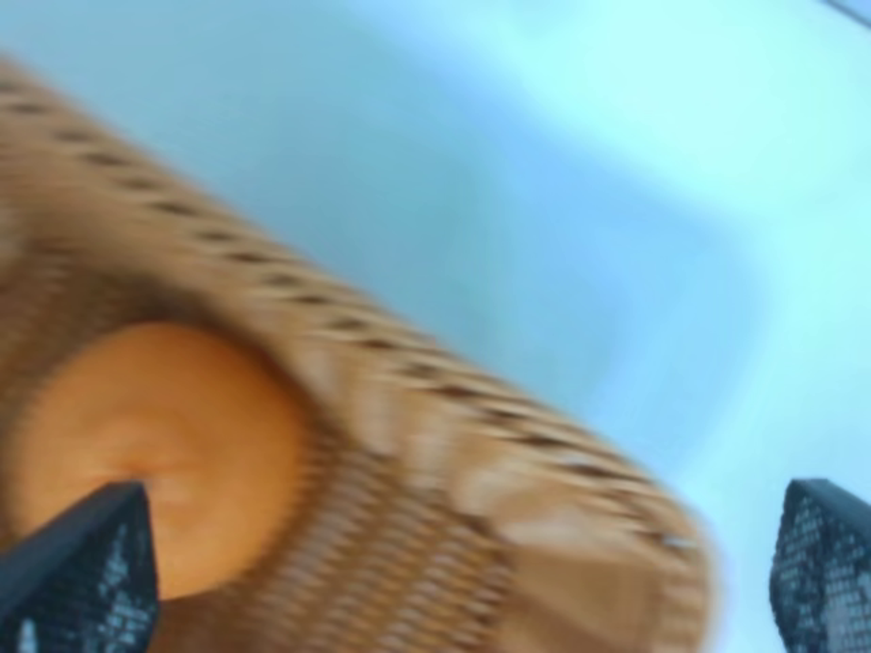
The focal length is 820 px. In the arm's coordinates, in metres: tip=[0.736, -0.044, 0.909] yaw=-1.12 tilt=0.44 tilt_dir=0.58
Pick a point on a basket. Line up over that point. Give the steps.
Basket: pixel (470, 523)
Spot straight below the gripper: (473, 455)
Offset right in the picture ≈ -0.002 m
Offset up in the picture ≈ -0.029 m
Picture right, in the arm's axes = (cos(yaw), sin(yaw)) = (cos(-1.12), sin(-1.12)) = (0.436, -0.900)
Picture up, in the arm's axes = (-sin(yaw), cos(yaw)) = (0.900, 0.436)
Move = offset right × picture right + offset up × picture up = -0.002 × (0.436, -0.900) + (-0.029) × (0.900, 0.436) = (-0.027, -0.011) m
Goal = tip + move = (0.736, -0.044) + (-0.027, -0.011) = (0.709, -0.055) m
Length of the move = √((-0.027)² + (-0.011)²) = 0.029 m
Already lined up (within 0.02 m)? 0.029 ≥ 0.02, so no
